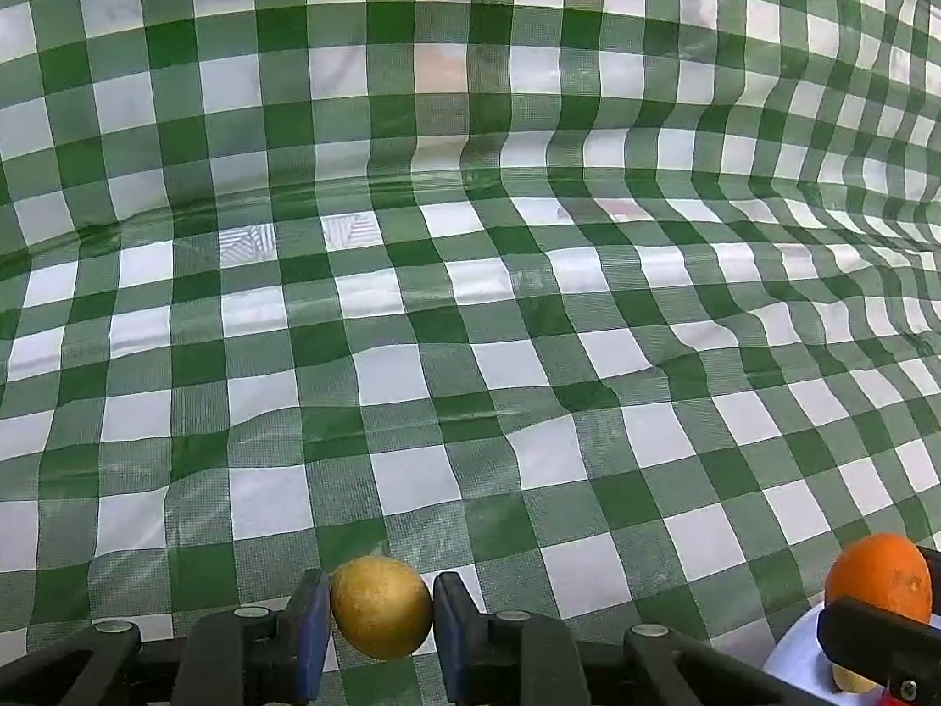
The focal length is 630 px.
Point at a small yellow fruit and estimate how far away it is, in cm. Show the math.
Pixel: (381, 600)
Edges: (381, 557), (381, 659)
Size in pixels = 659 - 557 = 102 px
Actual size ~ 2.3 cm
Distance = focal length * actual size / size in pixels = 630 * 2.3 / 102 = 14.2 cm
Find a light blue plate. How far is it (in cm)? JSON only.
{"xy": [794, 661], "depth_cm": 20.2}
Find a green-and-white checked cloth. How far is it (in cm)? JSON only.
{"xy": [587, 241], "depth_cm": 35.5}
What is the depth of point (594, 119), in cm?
36.1
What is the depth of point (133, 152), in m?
0.312
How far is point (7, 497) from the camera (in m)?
0.239
